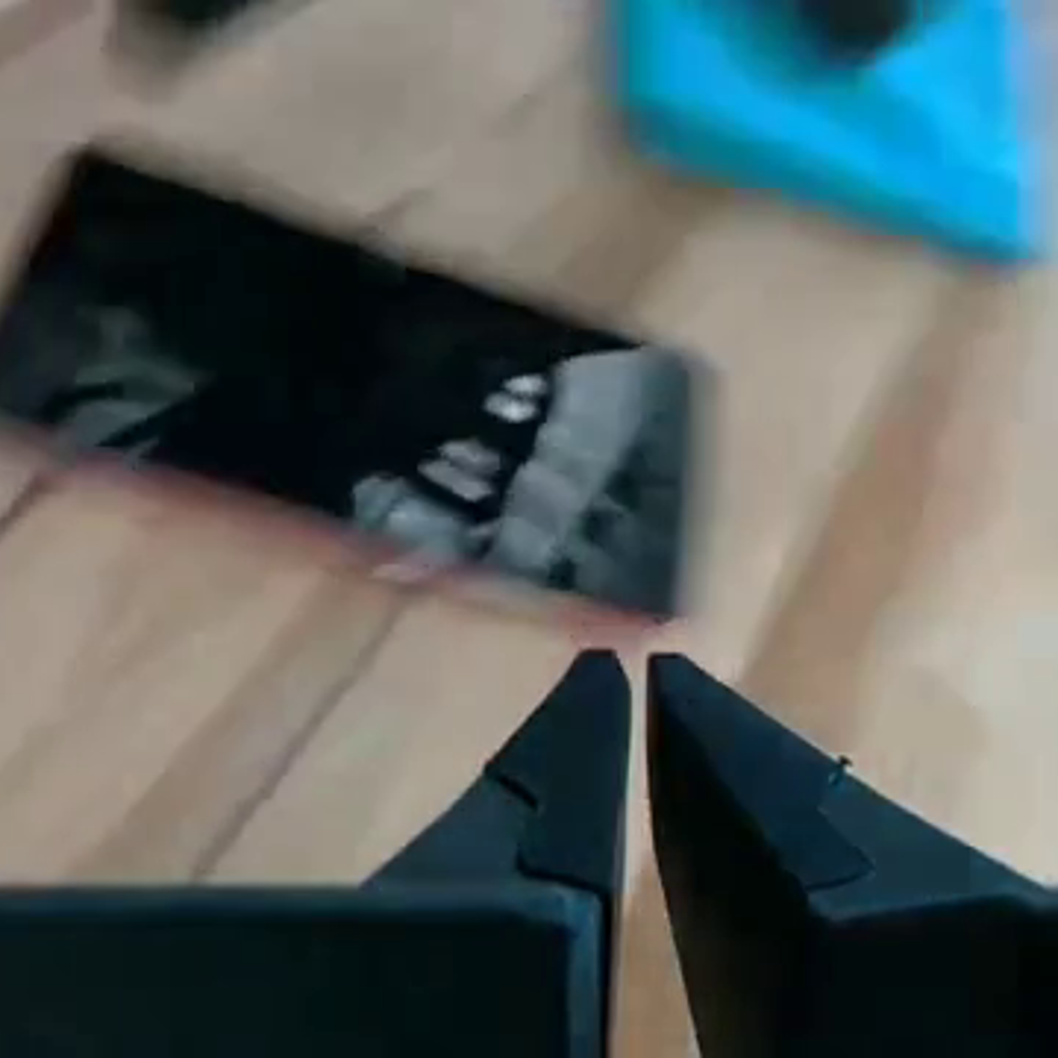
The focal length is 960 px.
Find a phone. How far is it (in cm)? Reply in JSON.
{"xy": [216, 348], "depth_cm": 18.7}
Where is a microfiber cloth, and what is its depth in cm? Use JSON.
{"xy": [889, 136], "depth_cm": 26.8}
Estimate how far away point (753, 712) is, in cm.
8.7
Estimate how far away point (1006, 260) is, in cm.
27.2
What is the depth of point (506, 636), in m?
0.186
